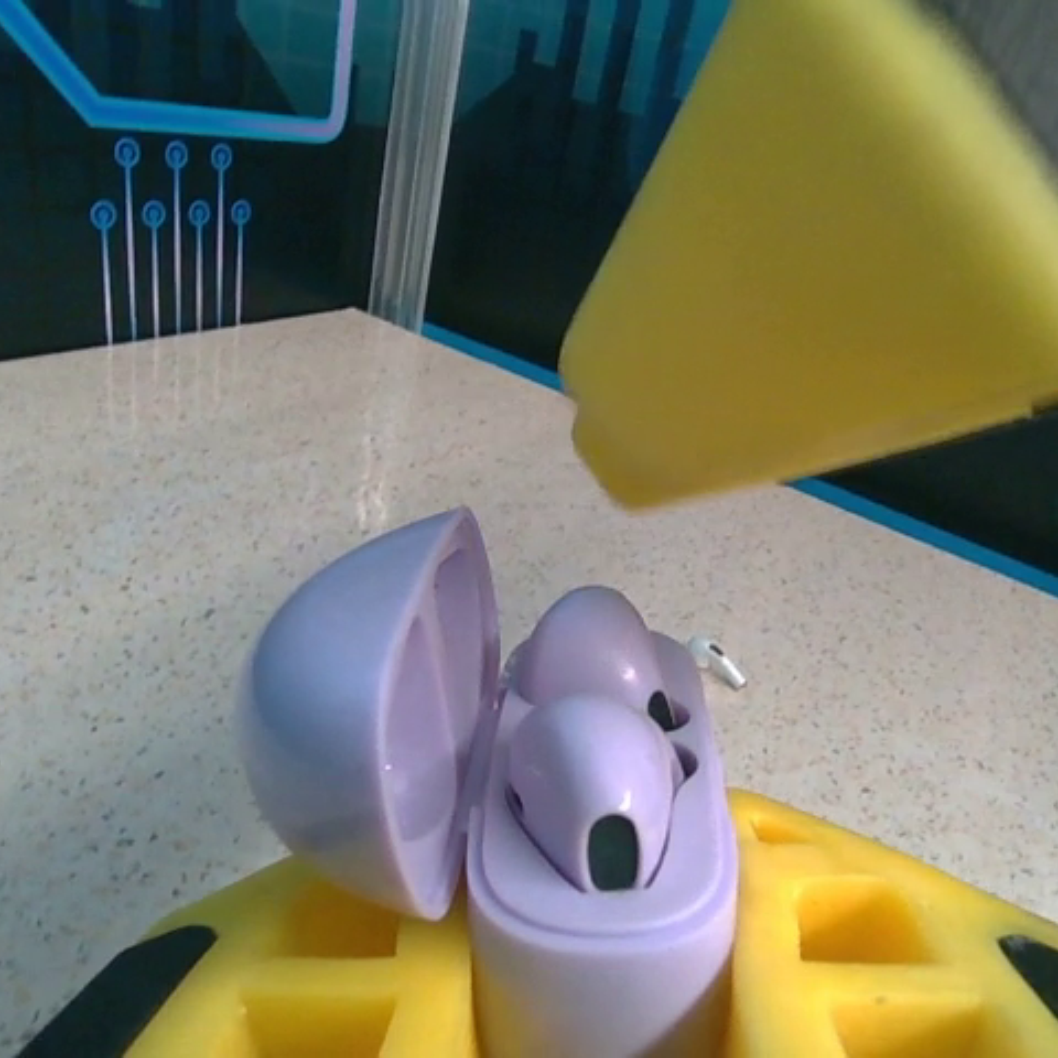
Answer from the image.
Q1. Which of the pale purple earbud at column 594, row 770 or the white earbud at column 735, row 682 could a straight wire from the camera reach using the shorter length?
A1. the pale purple earbud

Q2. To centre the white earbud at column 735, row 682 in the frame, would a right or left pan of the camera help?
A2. right

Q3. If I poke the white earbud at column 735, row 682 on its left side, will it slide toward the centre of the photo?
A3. no

